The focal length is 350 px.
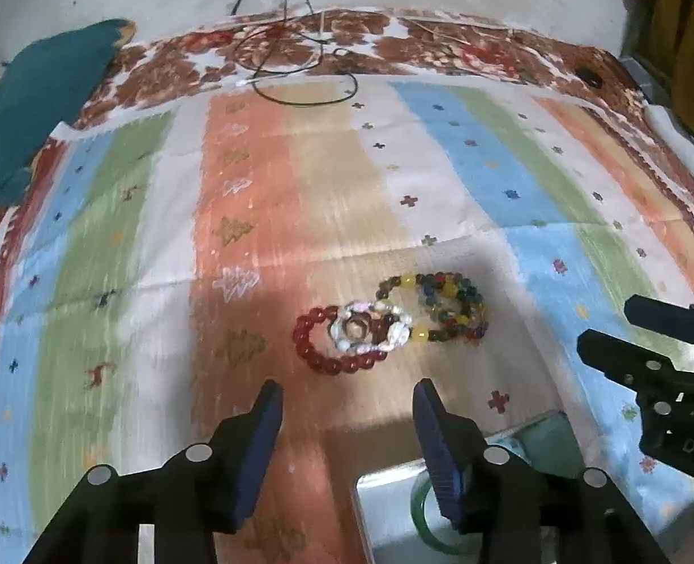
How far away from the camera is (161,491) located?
5.8cm

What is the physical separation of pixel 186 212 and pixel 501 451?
1.216 ft

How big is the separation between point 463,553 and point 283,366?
194 mm

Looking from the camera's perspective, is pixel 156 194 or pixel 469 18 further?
pixel 469 18

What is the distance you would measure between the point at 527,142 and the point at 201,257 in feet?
1.680

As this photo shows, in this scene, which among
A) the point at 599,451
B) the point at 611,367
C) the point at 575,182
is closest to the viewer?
the point at 611,367

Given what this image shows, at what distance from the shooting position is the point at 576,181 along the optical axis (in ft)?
1.438

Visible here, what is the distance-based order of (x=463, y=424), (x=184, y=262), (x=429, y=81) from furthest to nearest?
1. (x=429, y=81)
2. (x=184, y=262)
3. (x=463, y=424)

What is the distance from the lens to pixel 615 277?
32.9 centimetres

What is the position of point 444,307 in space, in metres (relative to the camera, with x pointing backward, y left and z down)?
(-0.296, -0.086, 0.022)

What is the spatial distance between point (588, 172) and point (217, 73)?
2.314 feet

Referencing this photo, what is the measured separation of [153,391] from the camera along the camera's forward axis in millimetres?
233

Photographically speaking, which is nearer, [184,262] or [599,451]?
[599,451]

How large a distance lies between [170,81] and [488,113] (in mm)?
623

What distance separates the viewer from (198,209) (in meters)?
0.352

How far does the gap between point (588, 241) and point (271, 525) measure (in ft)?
1.472

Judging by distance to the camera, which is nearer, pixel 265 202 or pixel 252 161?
pixel 265 202

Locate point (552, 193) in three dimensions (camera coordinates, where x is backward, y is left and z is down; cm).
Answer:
(-40.7, -28.0, -12.5)

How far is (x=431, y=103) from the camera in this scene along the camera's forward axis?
53.0cm

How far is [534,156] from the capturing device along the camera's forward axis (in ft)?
1.521

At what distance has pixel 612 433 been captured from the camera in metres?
0.220

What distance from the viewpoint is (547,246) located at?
0.346 m

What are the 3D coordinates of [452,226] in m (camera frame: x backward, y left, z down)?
(-0.352, -0.111, -0.059)
